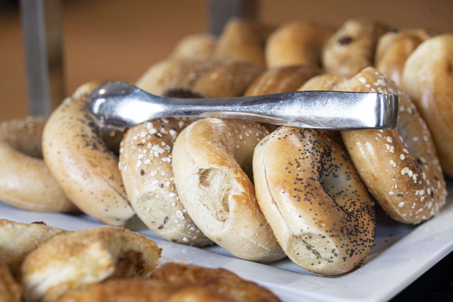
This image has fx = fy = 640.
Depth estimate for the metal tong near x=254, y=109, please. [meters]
I'd estimate 0.413 m.
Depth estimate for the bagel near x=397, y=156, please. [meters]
I'd estimate 0.414 m.
